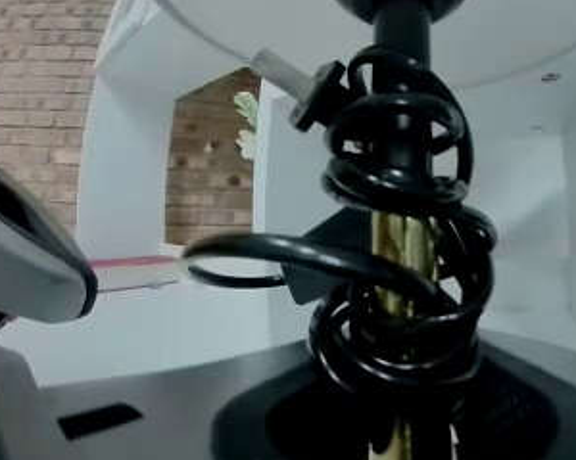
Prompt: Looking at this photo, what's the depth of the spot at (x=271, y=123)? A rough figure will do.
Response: 24 centimeters

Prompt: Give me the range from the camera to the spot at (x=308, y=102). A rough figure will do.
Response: 8 centimeters

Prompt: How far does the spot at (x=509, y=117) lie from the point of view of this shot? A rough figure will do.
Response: 22 centimeters

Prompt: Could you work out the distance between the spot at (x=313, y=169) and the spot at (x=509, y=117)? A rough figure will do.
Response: 21 centimeters

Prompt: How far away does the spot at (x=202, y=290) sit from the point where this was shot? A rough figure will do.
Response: 64 centimeters

